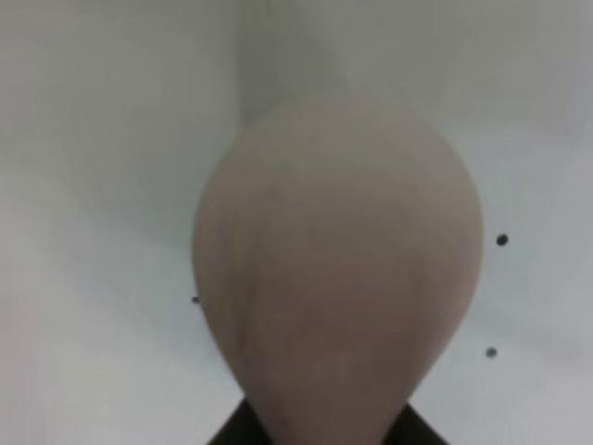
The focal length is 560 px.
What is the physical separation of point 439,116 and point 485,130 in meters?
0.012

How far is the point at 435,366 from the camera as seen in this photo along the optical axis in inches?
6.27

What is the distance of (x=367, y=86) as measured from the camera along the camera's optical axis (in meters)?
0.133

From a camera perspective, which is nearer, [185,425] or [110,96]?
[110,96]

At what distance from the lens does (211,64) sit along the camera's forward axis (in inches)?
5.19

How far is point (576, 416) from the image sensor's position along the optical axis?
16.5cm

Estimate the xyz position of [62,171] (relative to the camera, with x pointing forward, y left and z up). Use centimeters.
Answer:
(14.2, 5.9, 1.3)

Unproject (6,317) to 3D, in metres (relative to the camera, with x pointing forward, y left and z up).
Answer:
(0.157, 0.081, -0.026)

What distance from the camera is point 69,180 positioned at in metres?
0.143

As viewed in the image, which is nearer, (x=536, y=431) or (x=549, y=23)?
(x=549, y=23)

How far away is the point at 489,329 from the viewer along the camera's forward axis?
6.13 inches

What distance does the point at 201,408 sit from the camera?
0.167 m

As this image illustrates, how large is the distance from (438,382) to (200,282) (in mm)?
73

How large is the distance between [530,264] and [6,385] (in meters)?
0.150

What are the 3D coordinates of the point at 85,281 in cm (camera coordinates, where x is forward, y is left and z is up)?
(15.3, 5.7, -1.6)

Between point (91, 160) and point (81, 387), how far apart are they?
0.068m

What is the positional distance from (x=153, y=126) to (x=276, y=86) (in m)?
0.031

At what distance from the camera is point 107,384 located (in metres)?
0.164

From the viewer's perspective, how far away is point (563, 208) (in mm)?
143

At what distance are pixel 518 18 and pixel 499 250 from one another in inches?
2.23

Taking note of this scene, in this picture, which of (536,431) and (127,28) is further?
(536,431)
